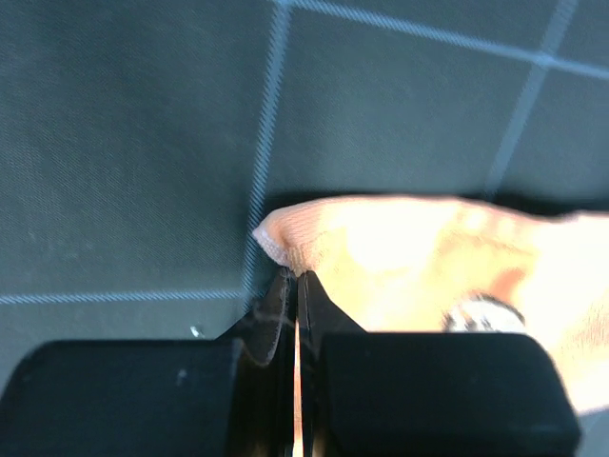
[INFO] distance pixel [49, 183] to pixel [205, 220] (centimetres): 5.0
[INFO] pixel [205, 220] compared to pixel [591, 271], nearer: pixel [205, 220]
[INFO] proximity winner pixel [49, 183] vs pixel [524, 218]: pixel [49, 183]
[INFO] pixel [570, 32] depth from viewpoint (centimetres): 14.0
